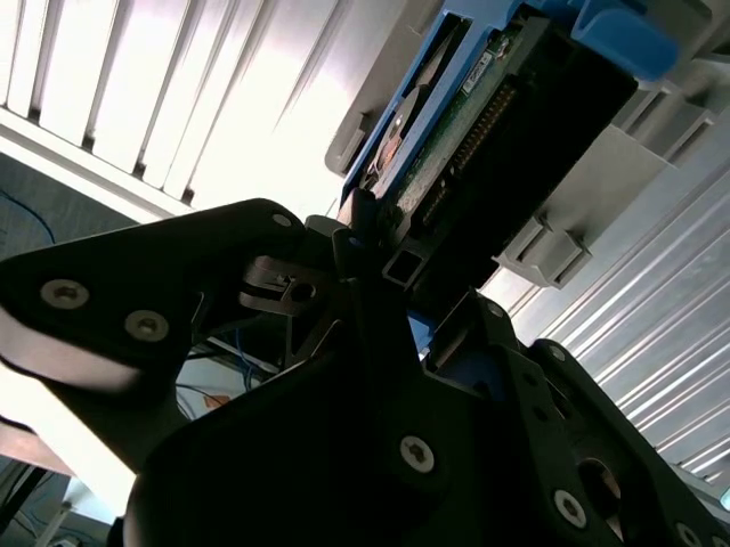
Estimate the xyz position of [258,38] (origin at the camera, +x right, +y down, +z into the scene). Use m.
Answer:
(-0.069, -0.151, 0.291)

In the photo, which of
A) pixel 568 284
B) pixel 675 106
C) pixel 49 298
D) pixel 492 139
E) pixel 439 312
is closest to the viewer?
pixel 49 298

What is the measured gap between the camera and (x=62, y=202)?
1296mm

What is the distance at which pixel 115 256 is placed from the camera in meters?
0.083

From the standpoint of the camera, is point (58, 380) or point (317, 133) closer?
point (58, 380)

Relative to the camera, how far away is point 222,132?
0.325 m

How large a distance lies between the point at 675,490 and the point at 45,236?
1649 millimetres

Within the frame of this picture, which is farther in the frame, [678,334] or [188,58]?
[678,334]

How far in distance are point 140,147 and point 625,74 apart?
13.03 inches

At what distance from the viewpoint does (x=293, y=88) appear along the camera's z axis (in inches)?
12.03

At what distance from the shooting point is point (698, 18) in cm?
14.7

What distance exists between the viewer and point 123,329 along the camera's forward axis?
7.1cm

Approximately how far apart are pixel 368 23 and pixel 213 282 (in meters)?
0.245

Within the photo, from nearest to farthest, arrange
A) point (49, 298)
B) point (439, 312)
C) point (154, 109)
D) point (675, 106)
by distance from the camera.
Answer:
point (49, 298)
point (439, 312)
point (675, 106)
point (154, 109)

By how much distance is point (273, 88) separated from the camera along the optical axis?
306 millimetres

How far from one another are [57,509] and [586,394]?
2.594 m

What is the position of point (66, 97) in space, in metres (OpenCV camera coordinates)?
(-0.212, -0.124, 0.318)

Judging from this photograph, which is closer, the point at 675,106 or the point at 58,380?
the point at 58,380

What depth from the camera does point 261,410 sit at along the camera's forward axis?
0.070 meters

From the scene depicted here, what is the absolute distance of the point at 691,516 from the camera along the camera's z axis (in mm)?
83

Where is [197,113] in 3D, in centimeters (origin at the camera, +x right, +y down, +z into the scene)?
(-11.8, -11.2, 31.9)

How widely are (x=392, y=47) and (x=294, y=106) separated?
77 millimetres

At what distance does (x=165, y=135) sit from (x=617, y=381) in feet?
1.456
